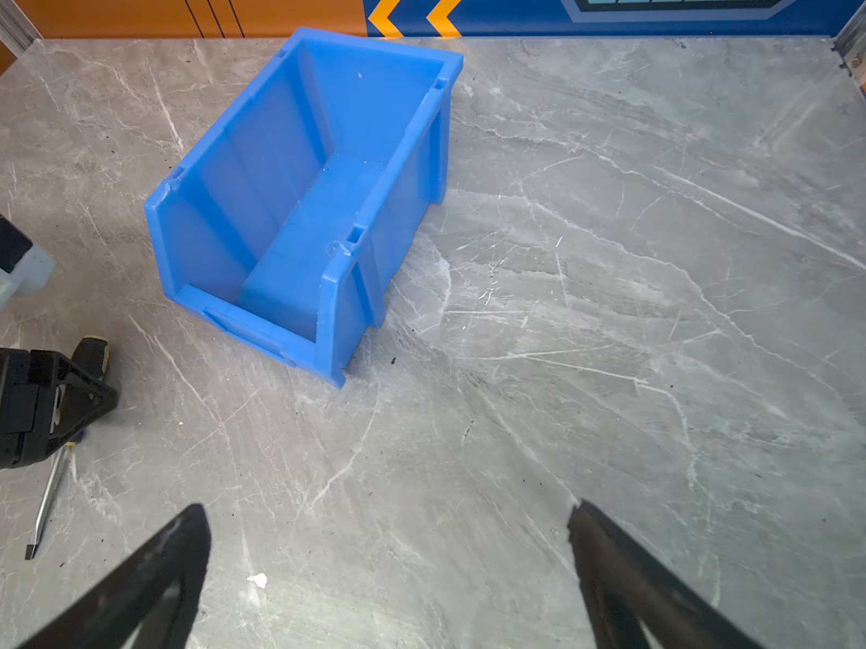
Input: Camera distance of the small white fleck at 256,580? Use centimeters. Answer "can't see it" if you can't see it.
Output: ~24.4 centimeters
Input: For the fingertips to meet the blue bin at 247,185, what sideways, vertical and forward/back shift is required? Use centimeters. Answer "can't see it" if you can't see it.
Output: left: 11.7 centimeters, up: 3.9 centimeters and forward: 26.3 centimeters
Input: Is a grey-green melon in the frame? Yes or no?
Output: no
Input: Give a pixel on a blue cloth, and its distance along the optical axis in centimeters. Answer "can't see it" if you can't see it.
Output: can't see it
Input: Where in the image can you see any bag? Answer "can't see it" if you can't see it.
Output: can't see it
